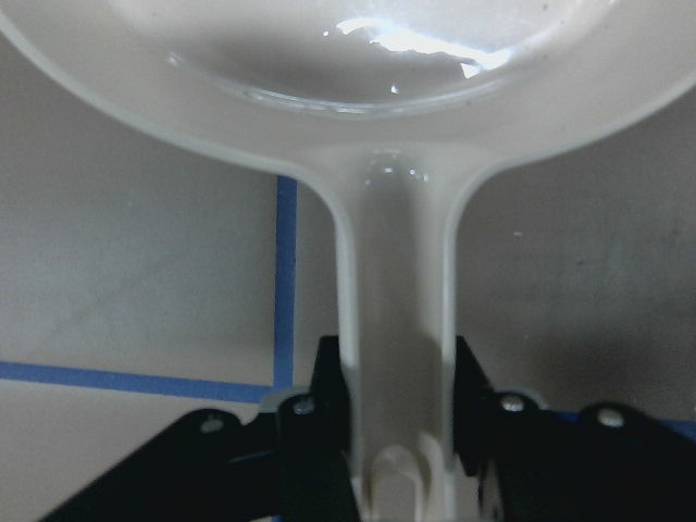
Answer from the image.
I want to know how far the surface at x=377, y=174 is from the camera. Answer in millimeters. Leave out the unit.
146
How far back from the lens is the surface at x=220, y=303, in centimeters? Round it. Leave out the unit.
25
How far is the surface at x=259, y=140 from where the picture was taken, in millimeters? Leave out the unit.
146
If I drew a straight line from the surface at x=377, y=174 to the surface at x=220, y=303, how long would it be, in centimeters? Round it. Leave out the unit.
14
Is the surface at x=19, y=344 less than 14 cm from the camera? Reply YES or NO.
NO
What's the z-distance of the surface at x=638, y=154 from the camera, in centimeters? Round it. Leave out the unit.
23
